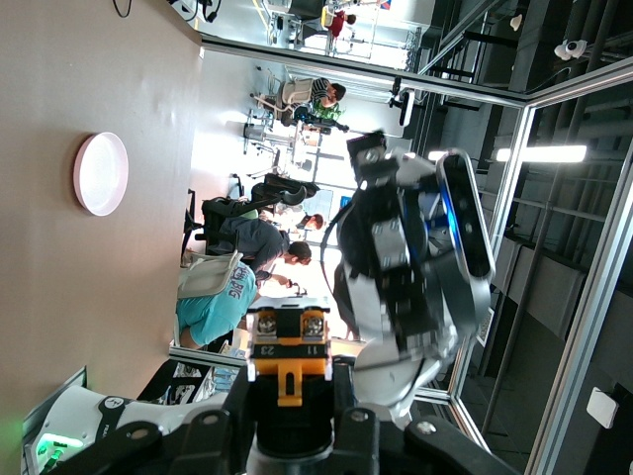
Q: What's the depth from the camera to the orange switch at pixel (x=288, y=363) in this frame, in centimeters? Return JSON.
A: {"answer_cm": 13.8}
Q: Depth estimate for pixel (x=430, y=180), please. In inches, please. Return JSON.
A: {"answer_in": 10.5}
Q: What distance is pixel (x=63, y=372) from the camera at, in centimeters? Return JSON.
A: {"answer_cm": 84.8}
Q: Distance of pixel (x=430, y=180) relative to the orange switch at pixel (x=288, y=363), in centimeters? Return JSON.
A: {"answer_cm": 17.9}
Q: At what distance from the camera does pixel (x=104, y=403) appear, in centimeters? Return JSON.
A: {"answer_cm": 84.3}
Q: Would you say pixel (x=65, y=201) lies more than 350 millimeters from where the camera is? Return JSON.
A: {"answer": true}
